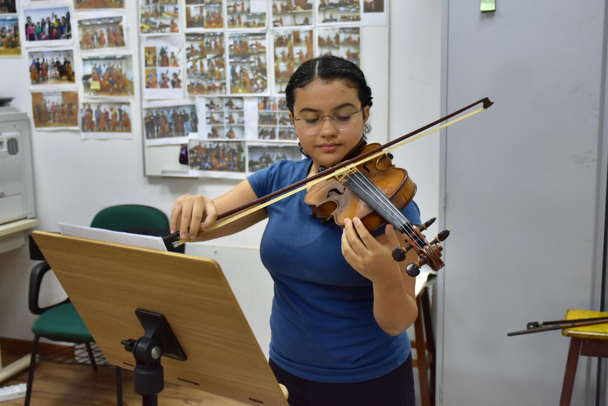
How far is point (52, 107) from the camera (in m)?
2.838
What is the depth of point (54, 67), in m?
2.801
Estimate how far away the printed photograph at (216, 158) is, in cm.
259.4
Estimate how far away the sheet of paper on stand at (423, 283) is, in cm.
209.0
